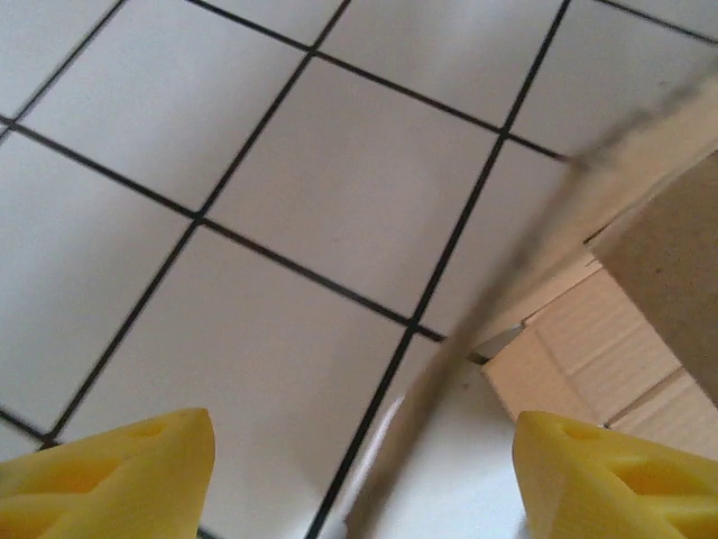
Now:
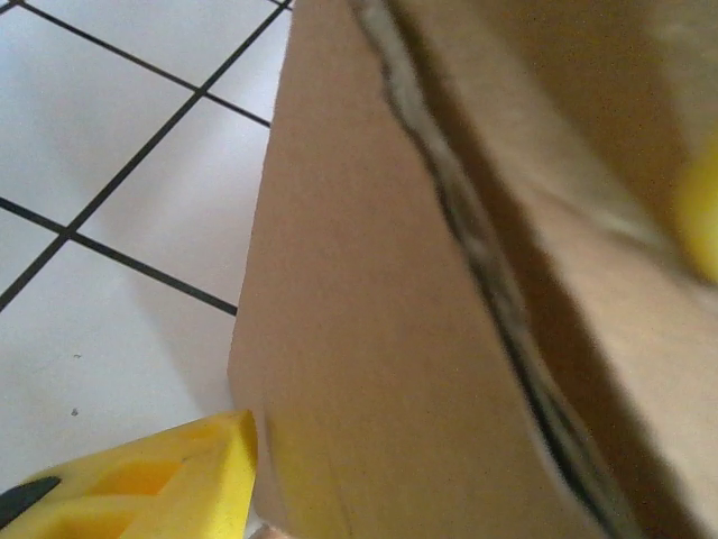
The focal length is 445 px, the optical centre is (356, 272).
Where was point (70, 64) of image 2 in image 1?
out of view
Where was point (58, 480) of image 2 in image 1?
on the gripper
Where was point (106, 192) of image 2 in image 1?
[521, 95]
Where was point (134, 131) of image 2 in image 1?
[527, 36]
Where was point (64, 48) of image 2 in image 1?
out of view
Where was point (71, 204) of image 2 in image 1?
[498, 108]
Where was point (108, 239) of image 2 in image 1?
[536, 138]
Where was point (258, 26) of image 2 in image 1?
out of view
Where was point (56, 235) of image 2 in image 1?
[496, 135]
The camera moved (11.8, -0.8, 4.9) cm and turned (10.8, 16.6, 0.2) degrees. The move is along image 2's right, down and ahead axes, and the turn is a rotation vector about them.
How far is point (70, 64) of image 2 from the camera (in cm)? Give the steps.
Same point in image 1: out of view, so can't triangulate
Depth ≈ 21.1 cm
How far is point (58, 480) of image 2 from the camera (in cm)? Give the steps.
Same point in image 1: it moves with the camera, so can't triangulate
Depth ≈ 6.5 cm
